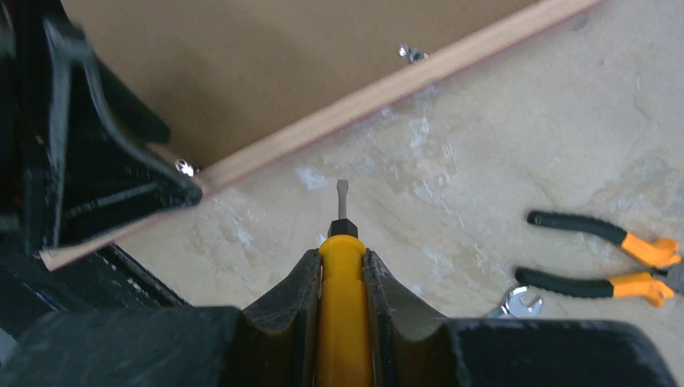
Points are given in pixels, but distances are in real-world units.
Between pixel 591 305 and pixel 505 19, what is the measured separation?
0.665 ft

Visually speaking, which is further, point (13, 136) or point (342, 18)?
point (342, 18)

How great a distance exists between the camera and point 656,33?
0.727 feet

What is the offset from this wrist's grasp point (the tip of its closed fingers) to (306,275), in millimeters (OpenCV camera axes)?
(-11, -2, -40)

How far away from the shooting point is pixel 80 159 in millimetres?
145

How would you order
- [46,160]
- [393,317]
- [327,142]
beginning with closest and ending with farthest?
1. [393,317]
2. [46,160]
3. [327,142]

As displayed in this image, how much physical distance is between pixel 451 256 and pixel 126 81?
266 millimetres

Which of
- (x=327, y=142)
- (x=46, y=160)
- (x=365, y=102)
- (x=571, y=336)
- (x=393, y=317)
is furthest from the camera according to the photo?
(x=327, y=142)

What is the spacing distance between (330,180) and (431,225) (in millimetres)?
79

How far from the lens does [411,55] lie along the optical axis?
9.04 inches

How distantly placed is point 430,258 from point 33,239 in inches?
8.67

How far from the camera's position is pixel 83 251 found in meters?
0.274

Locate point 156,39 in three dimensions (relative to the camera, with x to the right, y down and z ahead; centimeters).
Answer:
(-13.5, -11.3, 24.5)

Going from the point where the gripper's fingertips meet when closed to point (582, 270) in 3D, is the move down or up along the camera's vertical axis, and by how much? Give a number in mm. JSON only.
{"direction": "down", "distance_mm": 24}

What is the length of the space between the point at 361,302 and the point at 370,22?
19.4 centimetres

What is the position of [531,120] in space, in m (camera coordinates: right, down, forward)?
(0.123, -0.053, 0.235)

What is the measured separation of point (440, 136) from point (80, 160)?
0.203 m

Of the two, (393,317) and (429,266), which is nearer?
(393,317)

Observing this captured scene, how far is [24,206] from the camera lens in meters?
0.137

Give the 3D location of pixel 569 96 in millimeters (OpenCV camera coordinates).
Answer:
(147, -68, 231)

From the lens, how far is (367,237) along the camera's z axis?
0.255m

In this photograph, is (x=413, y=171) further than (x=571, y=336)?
Yes

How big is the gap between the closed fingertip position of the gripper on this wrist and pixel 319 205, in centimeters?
11.2

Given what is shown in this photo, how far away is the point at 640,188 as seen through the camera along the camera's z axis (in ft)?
0.759

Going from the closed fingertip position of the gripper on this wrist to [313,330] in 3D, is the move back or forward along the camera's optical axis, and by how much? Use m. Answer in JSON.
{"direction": "back", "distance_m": 0.067}

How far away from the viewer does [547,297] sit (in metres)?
0.244

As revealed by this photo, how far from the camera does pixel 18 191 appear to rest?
0.140 m
